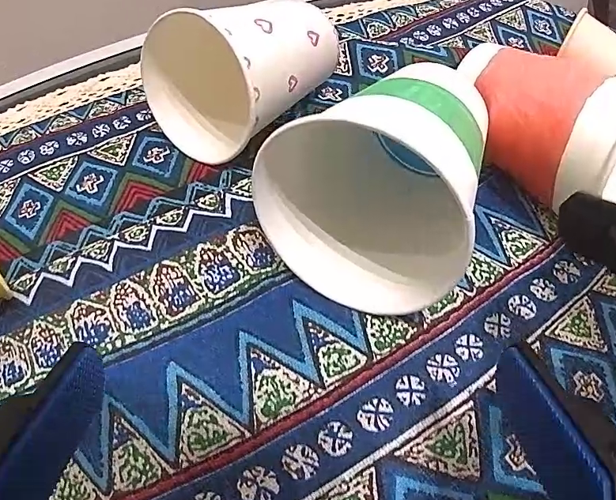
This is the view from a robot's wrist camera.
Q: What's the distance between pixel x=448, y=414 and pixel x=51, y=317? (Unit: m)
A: 0.148 metres.
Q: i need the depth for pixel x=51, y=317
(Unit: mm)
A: 169 millimetres.
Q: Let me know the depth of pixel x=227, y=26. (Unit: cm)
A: 18.8 centimetres.
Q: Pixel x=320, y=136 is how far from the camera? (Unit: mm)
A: 169 millimetres.
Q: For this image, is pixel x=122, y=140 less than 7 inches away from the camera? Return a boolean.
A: False
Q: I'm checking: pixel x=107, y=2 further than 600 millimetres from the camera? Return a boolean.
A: True
